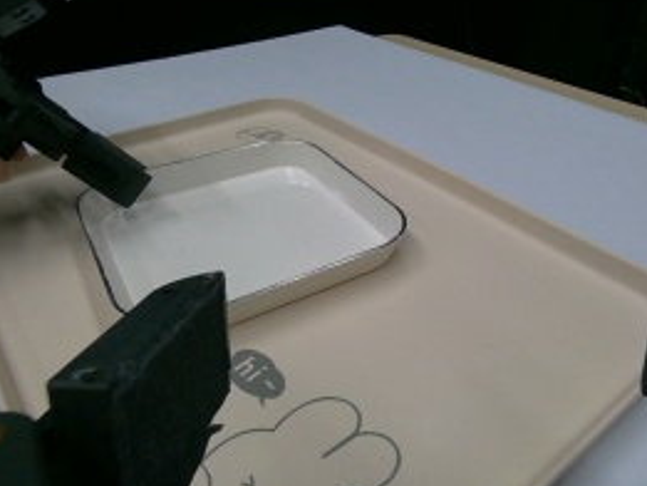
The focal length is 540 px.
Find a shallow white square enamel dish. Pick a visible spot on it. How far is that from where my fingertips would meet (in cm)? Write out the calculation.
Where the fingertips would meet: at (426, 291), depth ≈ 11.2 cm
Shallow white square enamel dish: at (259, 212), depth ≈ 33.4 cm
Forward = object depth - fingertip depth = 33.4 - 11.2 = 22.2 cm
Right of the fingertips ≈ -8.6 cm
Down from the fingertips ≈ -3.6 cm
Total distance = sqrt(forward^2 + right^2 + down^2) = sqrt(22.2^2 + (-8.6)^2 + (-3.6)^2) = 24.1 cm
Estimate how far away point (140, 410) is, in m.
0.07
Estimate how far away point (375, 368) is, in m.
0.23
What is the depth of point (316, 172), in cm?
37.0
